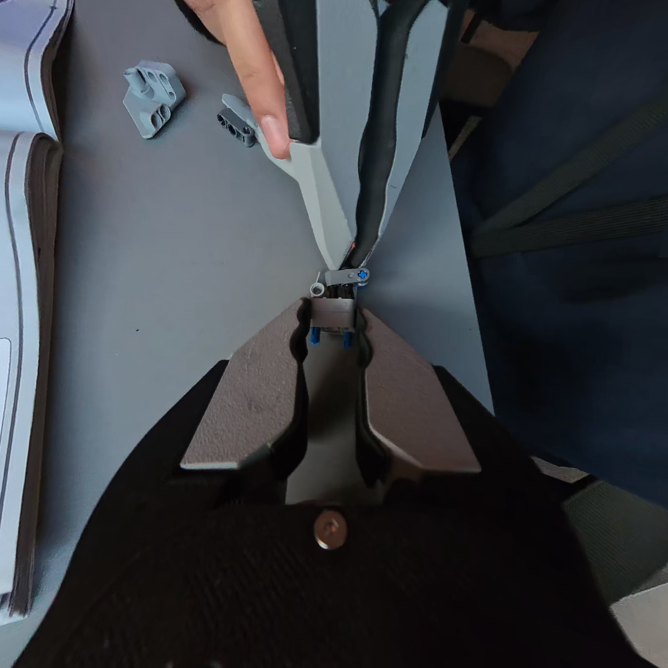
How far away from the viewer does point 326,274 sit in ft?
0.486

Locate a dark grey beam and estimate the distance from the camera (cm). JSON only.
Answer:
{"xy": [235, 124], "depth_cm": 16.1}

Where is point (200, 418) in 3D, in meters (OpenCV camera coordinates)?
(-0.036, 0.023, 0.075)

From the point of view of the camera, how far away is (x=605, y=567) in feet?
0.815

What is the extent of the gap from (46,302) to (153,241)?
0.167 feet

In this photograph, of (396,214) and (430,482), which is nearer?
(430,482)

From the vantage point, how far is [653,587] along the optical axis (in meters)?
1.013

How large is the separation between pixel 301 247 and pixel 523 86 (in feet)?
0.662

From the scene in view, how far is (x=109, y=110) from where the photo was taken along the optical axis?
151 millimetres

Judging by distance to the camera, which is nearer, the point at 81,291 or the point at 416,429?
the point at 416,429

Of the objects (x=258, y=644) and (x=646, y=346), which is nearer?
(x=258, y=644)

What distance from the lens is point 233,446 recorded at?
68 millimetres

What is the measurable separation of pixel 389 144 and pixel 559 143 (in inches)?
5.80

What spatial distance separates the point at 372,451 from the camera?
71 mm

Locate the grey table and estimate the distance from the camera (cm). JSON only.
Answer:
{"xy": [181, 235], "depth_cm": 14.5}

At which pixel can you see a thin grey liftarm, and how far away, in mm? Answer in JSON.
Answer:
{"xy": [347, 277], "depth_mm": 144}

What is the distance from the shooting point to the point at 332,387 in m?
0.147

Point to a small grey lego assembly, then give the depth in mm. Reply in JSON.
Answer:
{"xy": [332, 313], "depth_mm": 140}

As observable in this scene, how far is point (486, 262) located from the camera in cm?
22.9

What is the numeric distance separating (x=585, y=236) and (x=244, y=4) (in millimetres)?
206

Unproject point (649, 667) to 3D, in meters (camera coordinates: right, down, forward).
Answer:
(0.196, 0.208, 0.175)
